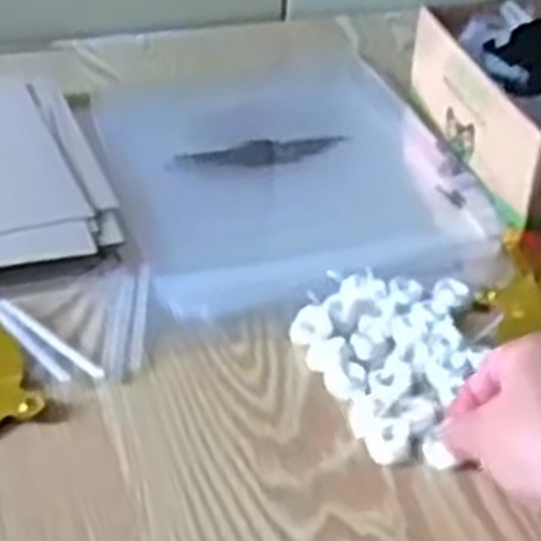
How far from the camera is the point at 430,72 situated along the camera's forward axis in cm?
76.0

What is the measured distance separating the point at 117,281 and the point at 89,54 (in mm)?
276

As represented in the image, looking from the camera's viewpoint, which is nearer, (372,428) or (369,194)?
(372,428)

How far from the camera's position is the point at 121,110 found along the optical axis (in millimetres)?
759

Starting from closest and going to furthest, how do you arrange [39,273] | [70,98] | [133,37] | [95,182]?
[39,273]
[95,182]
[70,98]
[133,37]

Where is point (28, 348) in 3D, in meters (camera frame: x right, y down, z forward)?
(-0.122, 0.039, 0.564)

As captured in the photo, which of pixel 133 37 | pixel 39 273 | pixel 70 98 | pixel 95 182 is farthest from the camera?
pixel 133 37

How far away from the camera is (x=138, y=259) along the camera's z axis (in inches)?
24.79

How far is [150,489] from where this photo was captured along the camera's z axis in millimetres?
500

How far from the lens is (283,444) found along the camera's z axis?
0.53 meters

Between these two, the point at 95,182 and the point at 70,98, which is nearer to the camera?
the point at 95,182

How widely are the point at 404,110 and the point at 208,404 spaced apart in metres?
0.32

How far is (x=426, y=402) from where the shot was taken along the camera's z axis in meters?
0.54

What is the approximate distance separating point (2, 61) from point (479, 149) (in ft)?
1.17

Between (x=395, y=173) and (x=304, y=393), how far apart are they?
21.9cm

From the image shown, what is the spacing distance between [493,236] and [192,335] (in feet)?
0.66

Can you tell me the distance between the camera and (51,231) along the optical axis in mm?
633

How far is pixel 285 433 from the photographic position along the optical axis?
1.746 ft

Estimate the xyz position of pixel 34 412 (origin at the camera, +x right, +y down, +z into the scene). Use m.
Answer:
(-0.112, 0.067, 0.533)

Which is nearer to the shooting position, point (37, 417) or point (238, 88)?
point (37, 417)

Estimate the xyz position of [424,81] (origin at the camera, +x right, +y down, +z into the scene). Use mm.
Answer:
(109, -134, 772)

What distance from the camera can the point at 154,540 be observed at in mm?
479
